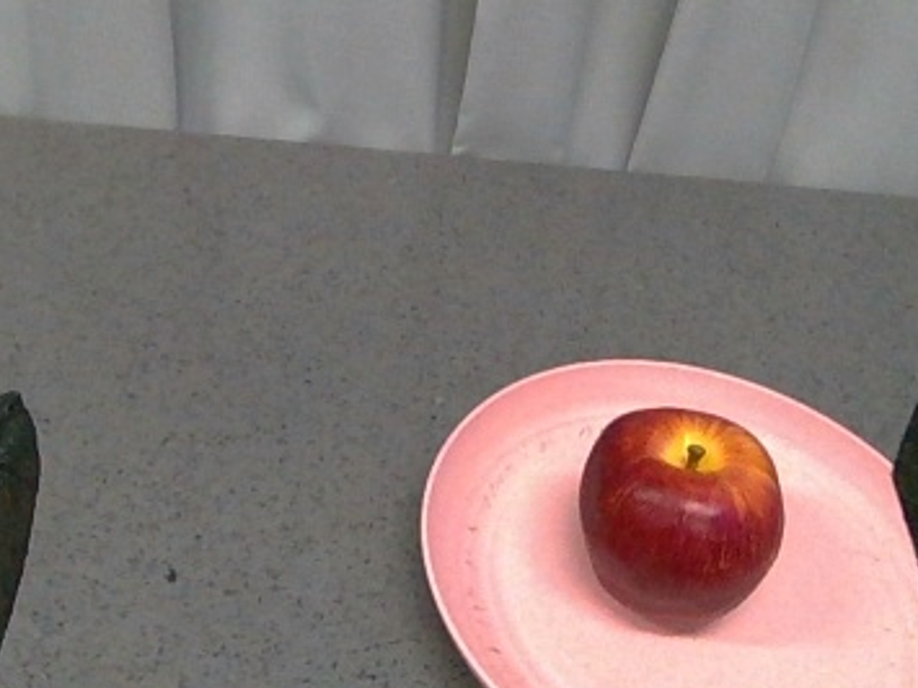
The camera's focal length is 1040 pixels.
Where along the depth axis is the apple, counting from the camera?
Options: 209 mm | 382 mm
382 mm
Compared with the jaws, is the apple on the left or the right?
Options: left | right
right
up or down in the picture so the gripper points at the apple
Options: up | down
down
